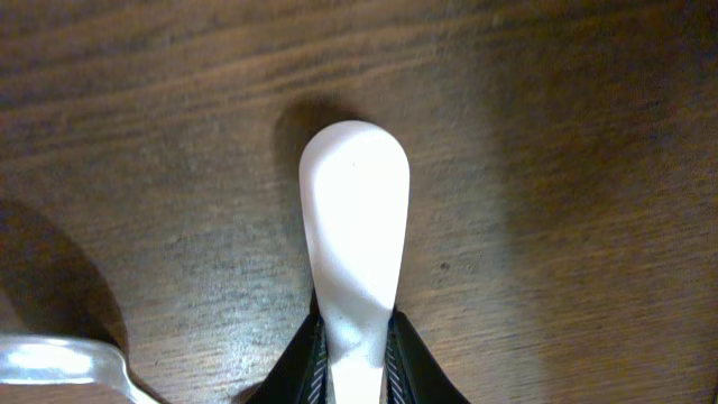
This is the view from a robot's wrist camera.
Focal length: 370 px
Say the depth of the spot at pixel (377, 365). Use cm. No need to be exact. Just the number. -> 10
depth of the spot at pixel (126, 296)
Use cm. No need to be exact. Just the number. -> 9
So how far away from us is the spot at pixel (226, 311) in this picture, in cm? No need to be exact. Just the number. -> 9
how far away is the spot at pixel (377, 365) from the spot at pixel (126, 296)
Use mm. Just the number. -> 67
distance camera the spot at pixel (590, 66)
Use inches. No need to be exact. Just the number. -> 3
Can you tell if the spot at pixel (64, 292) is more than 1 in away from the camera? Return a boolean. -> true
